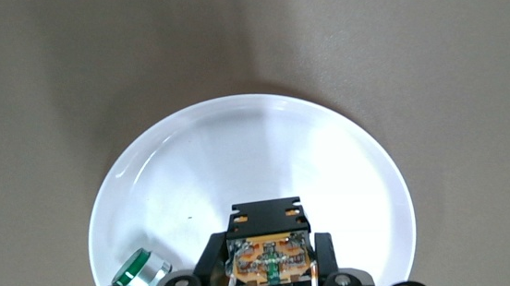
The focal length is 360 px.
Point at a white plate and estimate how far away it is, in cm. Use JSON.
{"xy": [224, 151], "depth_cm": 20.1}
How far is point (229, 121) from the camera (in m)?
0.196
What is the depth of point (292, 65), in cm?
19.8
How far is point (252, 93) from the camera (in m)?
0.200
